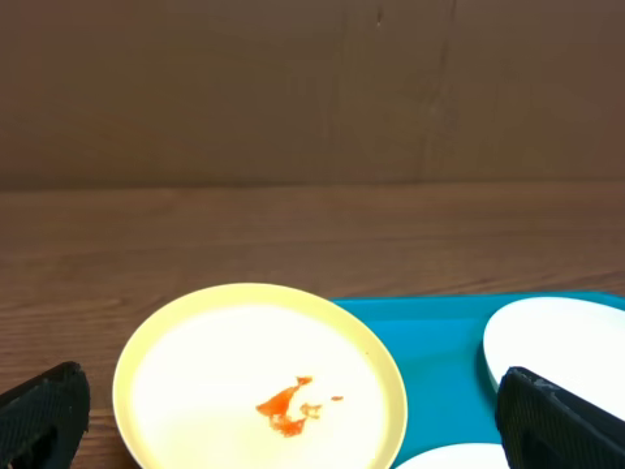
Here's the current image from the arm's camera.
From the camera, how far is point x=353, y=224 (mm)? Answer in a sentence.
Looking through the camera, point x=353, y=224 is about 533 mm away.
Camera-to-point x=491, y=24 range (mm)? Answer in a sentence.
The estimated depth of point x=491, y=24 from the camera is 564 mm.
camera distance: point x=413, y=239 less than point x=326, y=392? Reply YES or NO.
NO
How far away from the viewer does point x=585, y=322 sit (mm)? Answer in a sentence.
The range from the camera to point x=585, y=322 is 373 mm.
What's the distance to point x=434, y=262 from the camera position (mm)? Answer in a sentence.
Relative to the camera, point x=434, y=262 sits at a depth of 467 mm.
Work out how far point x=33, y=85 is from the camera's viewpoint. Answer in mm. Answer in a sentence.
The camera's distance to point x=33, y=85 comes out to 498 mm.
